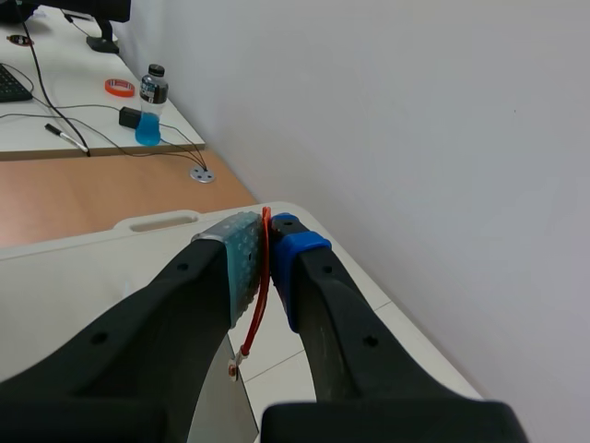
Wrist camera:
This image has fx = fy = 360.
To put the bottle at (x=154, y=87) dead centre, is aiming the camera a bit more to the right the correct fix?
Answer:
No.
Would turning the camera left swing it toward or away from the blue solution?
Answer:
Toward.
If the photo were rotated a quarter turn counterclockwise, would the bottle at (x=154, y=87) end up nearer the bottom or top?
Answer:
Bottom.
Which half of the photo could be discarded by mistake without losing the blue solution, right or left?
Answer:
Right.
